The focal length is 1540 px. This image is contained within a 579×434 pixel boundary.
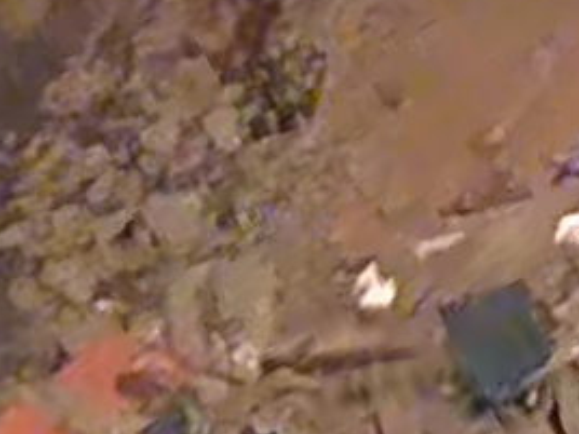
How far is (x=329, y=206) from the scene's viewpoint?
0.672 meters

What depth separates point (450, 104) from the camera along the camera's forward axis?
2.277 feet

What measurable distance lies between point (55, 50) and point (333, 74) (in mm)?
129

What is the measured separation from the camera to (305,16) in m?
0.723

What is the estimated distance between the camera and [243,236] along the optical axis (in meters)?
0.664

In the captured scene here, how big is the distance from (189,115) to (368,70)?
8.4cm

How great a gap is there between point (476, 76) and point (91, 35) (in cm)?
17.9

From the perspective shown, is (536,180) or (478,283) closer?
(478,283)

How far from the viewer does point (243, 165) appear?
2.265ft

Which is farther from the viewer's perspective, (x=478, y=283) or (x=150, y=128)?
(x=150, y=128)

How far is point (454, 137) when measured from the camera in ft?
2.244

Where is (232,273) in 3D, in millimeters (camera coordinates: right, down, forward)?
(-23, 23, 643)

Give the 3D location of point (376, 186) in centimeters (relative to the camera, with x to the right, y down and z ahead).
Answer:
(3.8, -1.3, 67.5)

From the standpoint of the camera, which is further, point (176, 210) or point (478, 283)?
point (176, 210)

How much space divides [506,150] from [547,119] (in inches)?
0.97

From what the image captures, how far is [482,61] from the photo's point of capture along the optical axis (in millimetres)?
702

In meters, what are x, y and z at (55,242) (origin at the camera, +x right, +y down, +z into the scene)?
(-0.101, 0.011, 0.685)

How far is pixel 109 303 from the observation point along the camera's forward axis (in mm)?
661

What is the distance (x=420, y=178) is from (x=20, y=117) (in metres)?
0.185

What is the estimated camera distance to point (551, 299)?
590 millimetres

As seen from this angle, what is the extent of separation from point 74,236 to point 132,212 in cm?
2.7
